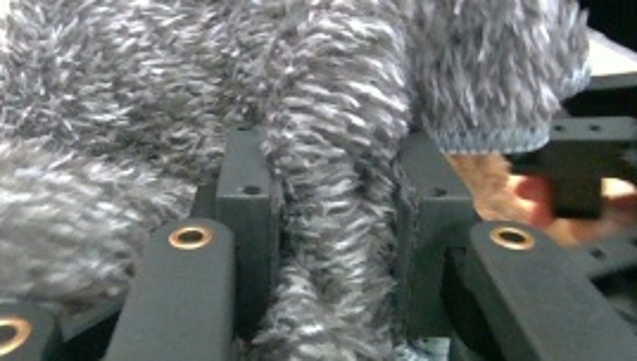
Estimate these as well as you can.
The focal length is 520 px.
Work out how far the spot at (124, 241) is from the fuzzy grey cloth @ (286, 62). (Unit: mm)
47 millimeters
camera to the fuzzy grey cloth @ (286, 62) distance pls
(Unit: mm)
93 millimeters
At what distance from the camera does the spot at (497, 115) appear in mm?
103 millimeters
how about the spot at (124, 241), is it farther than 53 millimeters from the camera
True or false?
true
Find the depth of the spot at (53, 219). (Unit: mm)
97 millimeters
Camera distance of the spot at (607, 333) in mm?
58 millimeters
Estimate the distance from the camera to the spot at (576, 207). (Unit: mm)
180 millimeters
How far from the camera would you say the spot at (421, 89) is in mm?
100 millimeters
